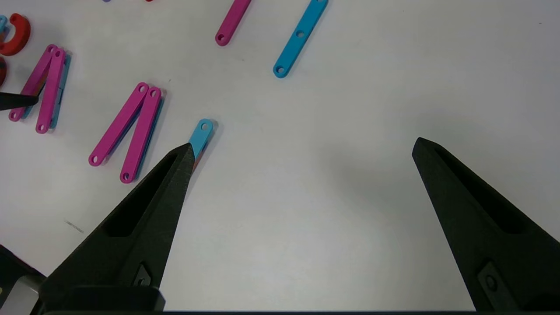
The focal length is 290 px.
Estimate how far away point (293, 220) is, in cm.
31.1
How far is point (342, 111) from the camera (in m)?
0.321
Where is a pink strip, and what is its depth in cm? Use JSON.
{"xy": [148, 112], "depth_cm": 36.4}
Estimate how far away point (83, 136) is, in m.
0.397
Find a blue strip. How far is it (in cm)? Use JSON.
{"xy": [281, 64], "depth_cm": 33.9}
